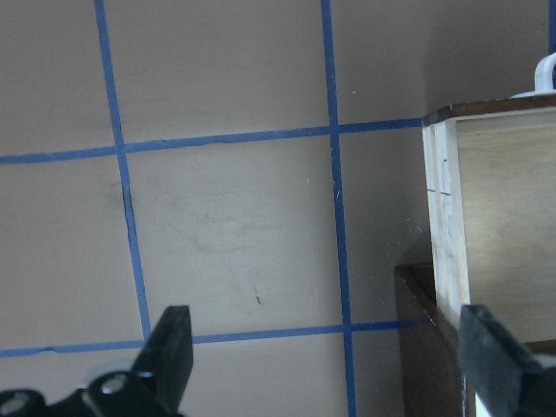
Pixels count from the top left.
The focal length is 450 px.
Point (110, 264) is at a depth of 526 mm.
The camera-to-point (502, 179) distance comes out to 375 mm.
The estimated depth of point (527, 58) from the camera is 468 mm.
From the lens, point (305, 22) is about 471 mm away.
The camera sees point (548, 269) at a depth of 382 mm.
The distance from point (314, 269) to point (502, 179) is 227 mm.
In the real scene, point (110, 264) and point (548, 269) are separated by 452 mm, point to point.
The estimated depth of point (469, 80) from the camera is 474 mm.
